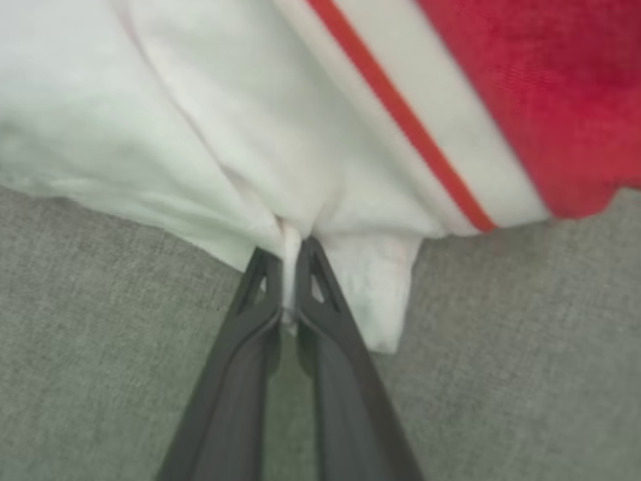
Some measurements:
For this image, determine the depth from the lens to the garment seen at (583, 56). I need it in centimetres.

Approximately 7.1 centimetres.

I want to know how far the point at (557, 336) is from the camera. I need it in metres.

Approximately 0.116 metres.

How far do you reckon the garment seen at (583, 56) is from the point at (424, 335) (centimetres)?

Approximately 7.0 centimetres.

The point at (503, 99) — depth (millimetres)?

Approximately 75 millimetres.

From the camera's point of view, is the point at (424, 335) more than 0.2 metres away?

No.

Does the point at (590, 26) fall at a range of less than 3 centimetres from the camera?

No.

